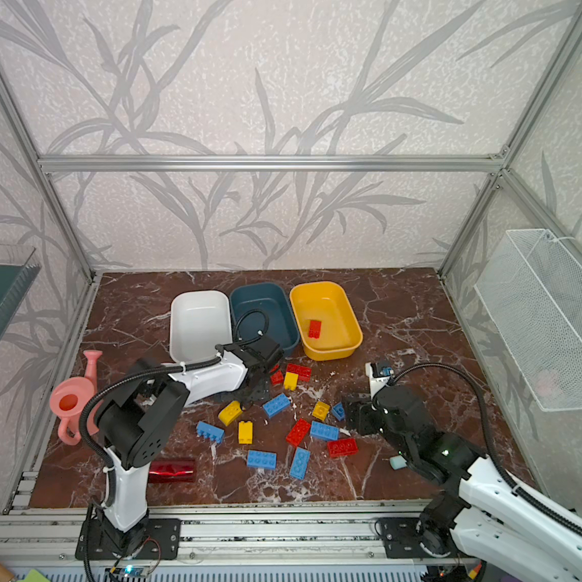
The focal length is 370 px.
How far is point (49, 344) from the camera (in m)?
1.051
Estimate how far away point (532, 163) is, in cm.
89.8
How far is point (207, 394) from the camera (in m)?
0.610
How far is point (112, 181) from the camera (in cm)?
101.7
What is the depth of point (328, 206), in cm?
108.9
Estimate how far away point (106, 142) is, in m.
0.934
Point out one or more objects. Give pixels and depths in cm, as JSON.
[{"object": "yellow lego brick", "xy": [245, 430], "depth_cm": 87.0}, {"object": "white wire basket", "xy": [569, 355], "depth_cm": 77.7}]
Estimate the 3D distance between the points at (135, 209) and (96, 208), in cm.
11.1
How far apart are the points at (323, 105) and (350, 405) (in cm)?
68.1
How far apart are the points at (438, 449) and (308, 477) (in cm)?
33.3
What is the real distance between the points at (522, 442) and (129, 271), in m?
1.208
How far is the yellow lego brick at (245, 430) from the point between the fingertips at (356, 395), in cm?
26.6
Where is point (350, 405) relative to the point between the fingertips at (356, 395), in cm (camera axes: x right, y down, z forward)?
-3.6, -0.2, -9.4
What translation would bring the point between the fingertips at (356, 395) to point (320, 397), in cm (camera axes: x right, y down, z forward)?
-5.6, 3.5, 12.3
